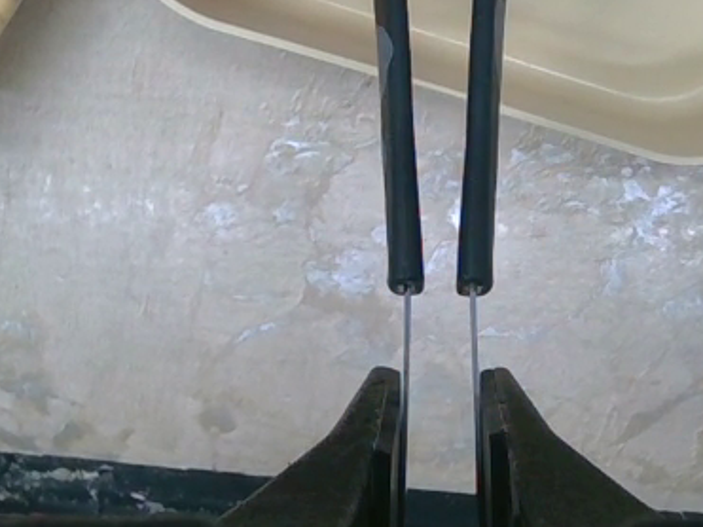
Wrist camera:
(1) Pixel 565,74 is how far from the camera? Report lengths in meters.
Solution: The estimated depth of pixel 565,74 from the camera is 0.239 meters.
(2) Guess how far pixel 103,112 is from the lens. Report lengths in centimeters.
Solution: Seen from the camera, pixel 103,112 lies at a depth of 26.8 centimeters.
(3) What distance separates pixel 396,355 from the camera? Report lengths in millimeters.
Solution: The z-distance from the camera to pixel 396,355 is 289 millimeters.
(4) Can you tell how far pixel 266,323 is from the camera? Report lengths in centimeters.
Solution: The range from the camera to pixel 266,323 is 29.0 centimeters.
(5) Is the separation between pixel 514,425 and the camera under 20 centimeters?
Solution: yes
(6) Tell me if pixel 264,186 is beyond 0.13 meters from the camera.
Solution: yes
